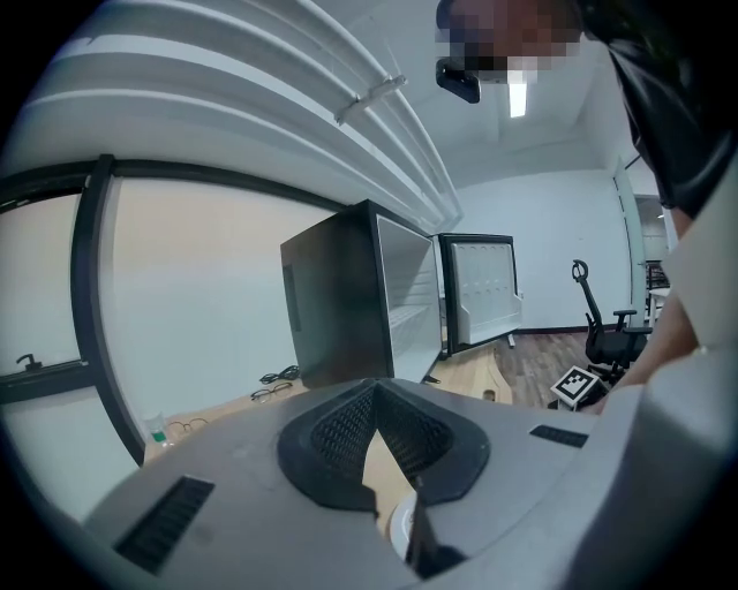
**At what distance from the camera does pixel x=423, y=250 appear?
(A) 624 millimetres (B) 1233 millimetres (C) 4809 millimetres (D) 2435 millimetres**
A

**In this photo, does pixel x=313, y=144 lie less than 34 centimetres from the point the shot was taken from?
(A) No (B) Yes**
A

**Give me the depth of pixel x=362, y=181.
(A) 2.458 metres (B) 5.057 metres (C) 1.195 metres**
C

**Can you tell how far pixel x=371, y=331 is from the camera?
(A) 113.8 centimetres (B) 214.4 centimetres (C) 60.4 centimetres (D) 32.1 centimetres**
D

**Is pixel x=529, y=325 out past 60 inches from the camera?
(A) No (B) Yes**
B

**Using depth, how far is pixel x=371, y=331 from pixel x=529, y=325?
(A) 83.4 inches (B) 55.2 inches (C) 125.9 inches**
C

